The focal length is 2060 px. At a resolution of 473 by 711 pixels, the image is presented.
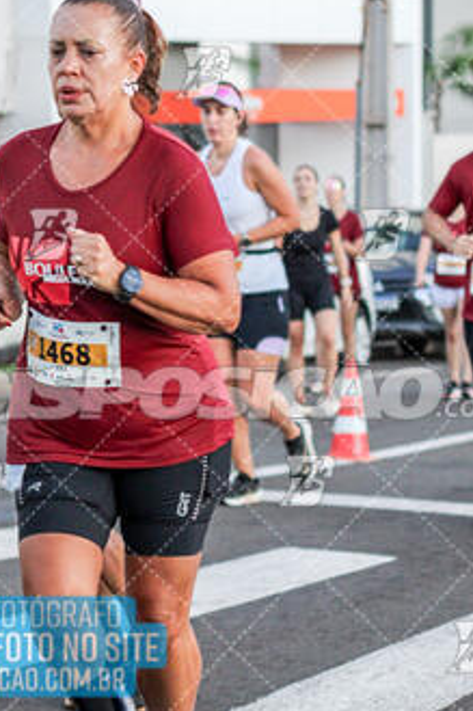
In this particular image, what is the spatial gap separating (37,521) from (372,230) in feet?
48.3

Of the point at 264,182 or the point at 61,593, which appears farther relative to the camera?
the point at 264,182

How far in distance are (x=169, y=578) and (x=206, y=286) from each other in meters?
0.66

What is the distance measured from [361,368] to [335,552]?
35.1 feet

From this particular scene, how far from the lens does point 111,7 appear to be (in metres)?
4.51

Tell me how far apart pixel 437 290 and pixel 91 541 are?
13.3 m

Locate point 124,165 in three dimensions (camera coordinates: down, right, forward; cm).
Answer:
(-42, -25, 451)

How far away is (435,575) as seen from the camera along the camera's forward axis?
8229 millimetres

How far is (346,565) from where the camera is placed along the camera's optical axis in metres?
8.50

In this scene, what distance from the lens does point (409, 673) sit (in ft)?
21.4

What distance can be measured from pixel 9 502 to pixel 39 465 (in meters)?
5.80

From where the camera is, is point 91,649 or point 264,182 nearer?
point 91,649

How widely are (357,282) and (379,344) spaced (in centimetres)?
330

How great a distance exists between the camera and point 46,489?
449 cm

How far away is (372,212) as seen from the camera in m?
18.1

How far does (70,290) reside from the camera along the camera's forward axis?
14.7ft

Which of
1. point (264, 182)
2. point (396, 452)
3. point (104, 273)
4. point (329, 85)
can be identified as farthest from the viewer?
point (329, 85)

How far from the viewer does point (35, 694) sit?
20.5ft

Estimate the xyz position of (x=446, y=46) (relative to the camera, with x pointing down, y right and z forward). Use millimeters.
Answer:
(-10648, 7228, 70790)

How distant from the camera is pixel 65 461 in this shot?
14.8 feet

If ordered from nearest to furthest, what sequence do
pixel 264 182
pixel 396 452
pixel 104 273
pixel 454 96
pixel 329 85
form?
pixel 104 273 → pixel 264 182 → pixel 396 452 → pixel 329 85 → pixel 454 96

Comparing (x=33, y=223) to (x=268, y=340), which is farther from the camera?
(x=268, y=340)

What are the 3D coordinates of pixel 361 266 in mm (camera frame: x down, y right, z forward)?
(-844, 1194, 19634)
